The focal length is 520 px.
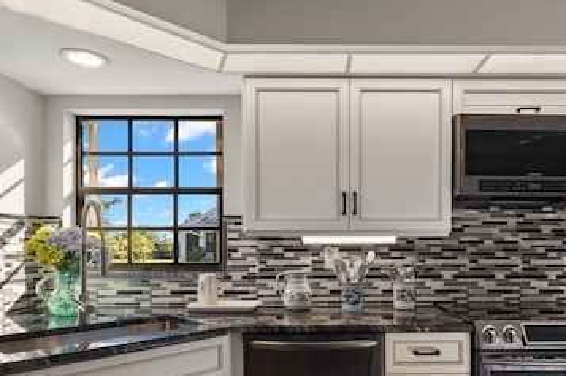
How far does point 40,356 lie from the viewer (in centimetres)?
167

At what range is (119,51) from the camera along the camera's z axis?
8.34 feet

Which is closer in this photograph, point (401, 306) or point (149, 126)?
point (401, 306)

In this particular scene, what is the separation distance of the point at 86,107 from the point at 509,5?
2370mm

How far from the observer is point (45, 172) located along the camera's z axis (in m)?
3.22

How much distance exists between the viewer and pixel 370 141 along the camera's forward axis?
2642mm

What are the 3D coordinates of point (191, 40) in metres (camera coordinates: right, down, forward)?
(-0.39, -0.63, 2.38)

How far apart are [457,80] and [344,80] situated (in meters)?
0.58

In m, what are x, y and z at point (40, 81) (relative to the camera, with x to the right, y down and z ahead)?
(-1.29, -0.55, 3.01)

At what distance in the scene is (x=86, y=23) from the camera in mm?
2247

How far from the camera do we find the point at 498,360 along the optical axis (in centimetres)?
216

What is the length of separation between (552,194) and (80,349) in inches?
86.0

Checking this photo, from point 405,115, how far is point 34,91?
6.87 ft

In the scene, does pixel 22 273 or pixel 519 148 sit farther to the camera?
pixel 22 273

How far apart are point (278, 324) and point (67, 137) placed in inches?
70.5

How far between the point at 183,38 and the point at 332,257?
4.37 feet

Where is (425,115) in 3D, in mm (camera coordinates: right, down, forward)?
(732, -364, 2641)

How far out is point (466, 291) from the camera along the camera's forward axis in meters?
2.88

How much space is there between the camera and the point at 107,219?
323cm

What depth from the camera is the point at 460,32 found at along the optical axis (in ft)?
7.80

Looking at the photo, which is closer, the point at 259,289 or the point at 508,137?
the point at 508,137
